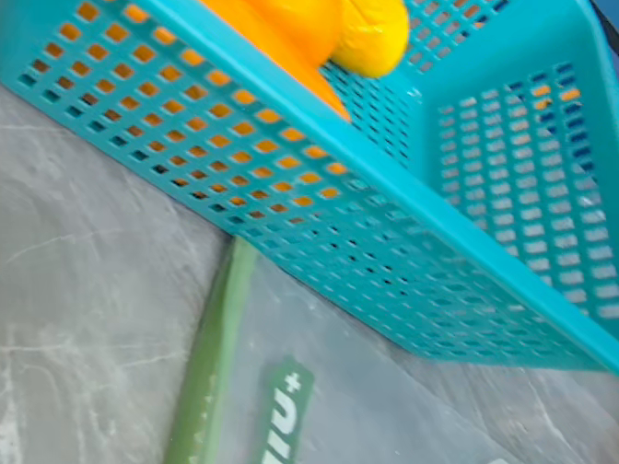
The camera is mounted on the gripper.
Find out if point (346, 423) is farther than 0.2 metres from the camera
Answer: Yes
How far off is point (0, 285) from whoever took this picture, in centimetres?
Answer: 20.0 centimetres
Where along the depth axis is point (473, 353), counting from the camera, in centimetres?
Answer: 34.0 centimetres
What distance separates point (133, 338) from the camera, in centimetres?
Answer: 23.7 centimetres
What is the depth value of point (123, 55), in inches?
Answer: 7.5 inches
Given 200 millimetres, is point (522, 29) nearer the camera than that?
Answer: No
